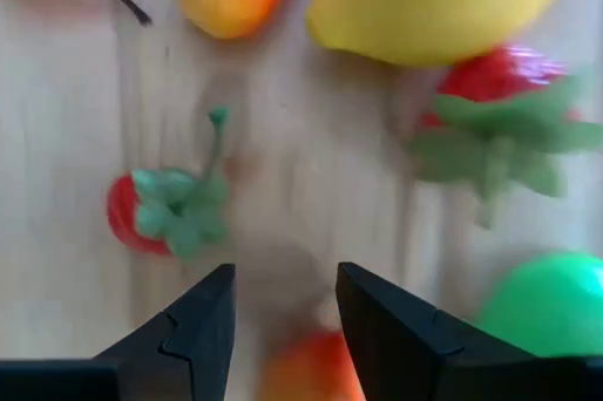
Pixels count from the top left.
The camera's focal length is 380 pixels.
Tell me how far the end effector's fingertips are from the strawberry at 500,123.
0.063 m
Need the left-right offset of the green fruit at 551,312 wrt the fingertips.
0.069 m right
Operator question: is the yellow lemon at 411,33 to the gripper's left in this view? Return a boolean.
false
